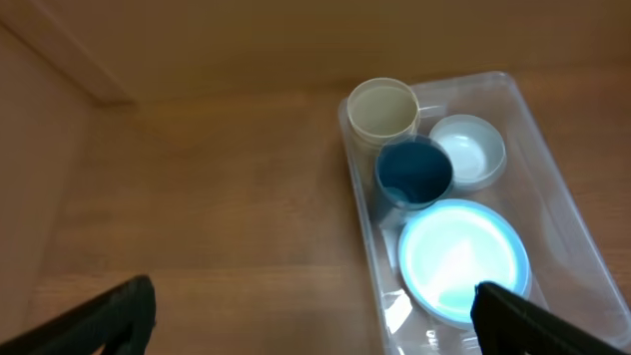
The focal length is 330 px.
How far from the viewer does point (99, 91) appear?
2.273ft

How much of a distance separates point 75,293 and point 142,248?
0.440 feet

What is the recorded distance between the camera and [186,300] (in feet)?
1.792

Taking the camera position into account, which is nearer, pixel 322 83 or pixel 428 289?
pixel 428 289

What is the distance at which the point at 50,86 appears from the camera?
25.01 inches

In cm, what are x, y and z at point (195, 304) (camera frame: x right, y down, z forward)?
(-20.2, 21.4, 54.2)

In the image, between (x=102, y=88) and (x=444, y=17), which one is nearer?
(x=444, y=17)

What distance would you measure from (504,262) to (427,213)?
13.5 cm

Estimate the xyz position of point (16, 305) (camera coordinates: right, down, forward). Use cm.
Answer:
(-52.4, 22.5, 56.6)

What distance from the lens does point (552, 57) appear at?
24.64 inches

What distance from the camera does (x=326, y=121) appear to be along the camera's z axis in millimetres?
663

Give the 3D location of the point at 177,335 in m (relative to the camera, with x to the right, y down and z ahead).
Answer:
(-0.225, 0.258, 0.525)

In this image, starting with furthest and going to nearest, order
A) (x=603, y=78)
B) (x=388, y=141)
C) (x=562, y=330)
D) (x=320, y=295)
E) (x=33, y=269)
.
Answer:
(x=603, y=78)
(x=33, y=269)
(x=320, y=295)
(x=388, y=141)
(x=562, y=330)

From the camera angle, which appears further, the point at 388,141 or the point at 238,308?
the point at 238,308

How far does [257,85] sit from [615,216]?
690mm

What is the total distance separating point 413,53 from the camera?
0.611m

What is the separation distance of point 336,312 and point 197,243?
0.275 meters

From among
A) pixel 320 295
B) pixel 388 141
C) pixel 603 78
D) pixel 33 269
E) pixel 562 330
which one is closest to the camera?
pixel 562 330

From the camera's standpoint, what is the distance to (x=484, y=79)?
0.504 metres

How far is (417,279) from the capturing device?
0.503 m

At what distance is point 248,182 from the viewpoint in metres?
0.625

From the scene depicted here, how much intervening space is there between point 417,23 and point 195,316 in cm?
61.6

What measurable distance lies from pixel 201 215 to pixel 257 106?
0.258 m
